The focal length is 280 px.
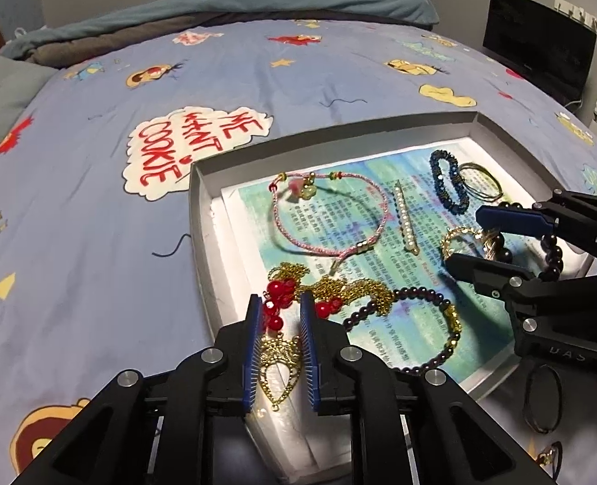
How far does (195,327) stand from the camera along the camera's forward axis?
0.137 meters

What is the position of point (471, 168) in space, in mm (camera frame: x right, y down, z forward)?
(167, -69, 223)

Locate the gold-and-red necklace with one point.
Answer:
(282, 342)

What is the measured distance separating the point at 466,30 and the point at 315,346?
2150 millimetres

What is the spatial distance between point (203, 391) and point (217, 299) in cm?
6.8

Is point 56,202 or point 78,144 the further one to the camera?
point 78,144

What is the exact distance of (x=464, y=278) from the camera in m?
0.142

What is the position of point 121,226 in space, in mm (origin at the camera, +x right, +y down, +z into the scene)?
(-129, -11, 174)

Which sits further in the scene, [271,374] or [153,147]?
[153,147]

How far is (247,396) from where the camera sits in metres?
0.066

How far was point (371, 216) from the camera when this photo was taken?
18.6 cm

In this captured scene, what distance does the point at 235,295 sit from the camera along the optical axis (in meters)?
0.150

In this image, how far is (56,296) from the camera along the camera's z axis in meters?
0.134

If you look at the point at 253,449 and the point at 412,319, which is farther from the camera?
the point at 412,319

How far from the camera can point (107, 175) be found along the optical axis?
0.683ft

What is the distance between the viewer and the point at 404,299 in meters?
0.149

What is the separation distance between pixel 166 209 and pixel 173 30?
34.39 inches

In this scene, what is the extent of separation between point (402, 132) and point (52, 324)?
12.23 inches
